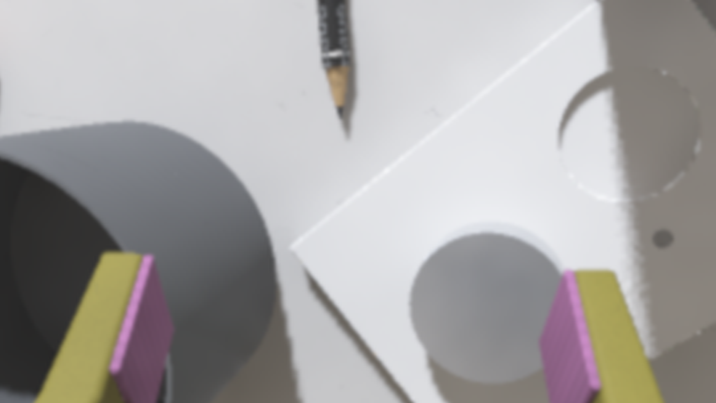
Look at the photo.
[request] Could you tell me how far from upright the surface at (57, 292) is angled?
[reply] 90°
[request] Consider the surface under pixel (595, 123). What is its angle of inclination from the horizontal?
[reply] 0°
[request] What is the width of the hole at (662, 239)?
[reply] 0.5cm
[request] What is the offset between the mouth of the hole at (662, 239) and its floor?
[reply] 0.4cm
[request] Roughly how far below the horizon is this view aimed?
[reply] 72°
